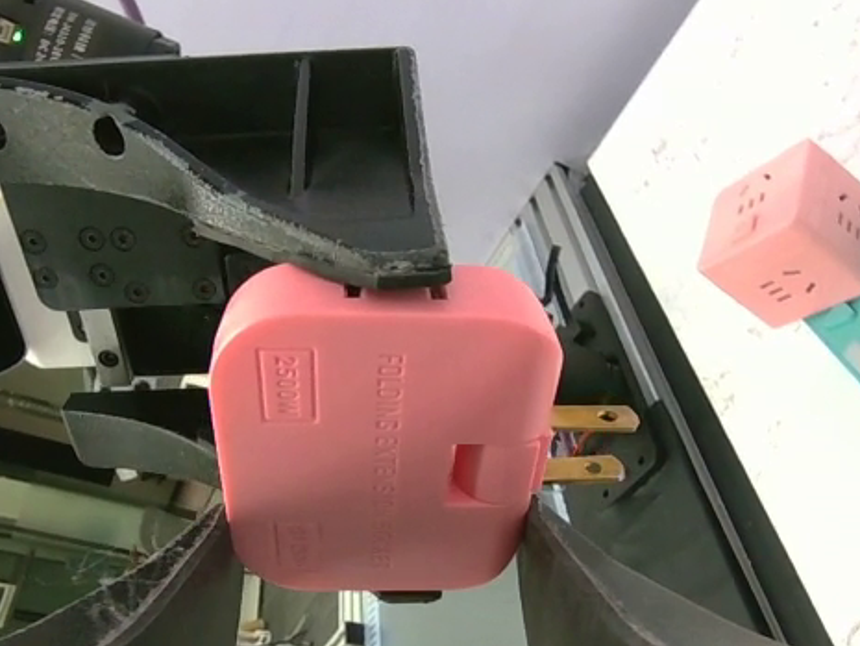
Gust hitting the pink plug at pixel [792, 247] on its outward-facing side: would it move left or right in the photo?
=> left
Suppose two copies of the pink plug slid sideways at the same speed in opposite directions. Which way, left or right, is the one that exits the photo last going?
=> left
